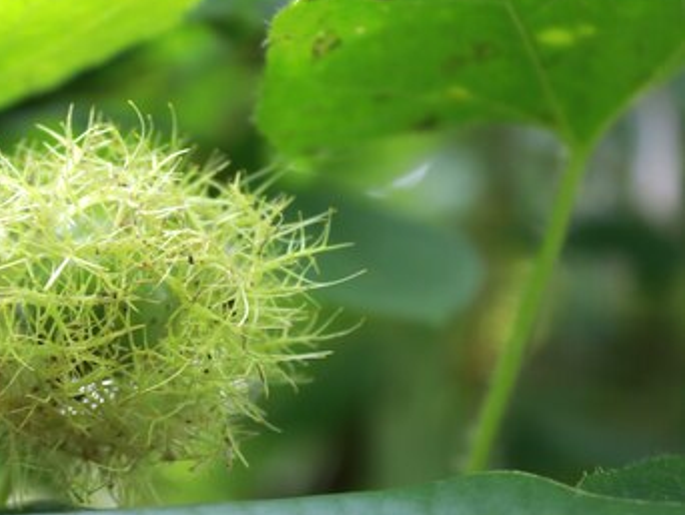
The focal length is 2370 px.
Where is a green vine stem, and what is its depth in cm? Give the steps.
Pixel: (525, 315)
Edge pixels: (473, 471), (585, 147)
Apparent size = √((585 − 473)² + (471 − 147)²) = 343 px
Real size ≈ 3.3 cm
Distance from the camera = focal length × real size ÷ apparent size = 2370 × 3.3 ÷ 343 = 22.8 cm
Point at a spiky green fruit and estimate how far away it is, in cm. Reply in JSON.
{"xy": [99, 309], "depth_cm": 20.4}
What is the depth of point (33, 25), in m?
0.225
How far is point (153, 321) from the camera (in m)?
0.204
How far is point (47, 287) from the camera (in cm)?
20.1
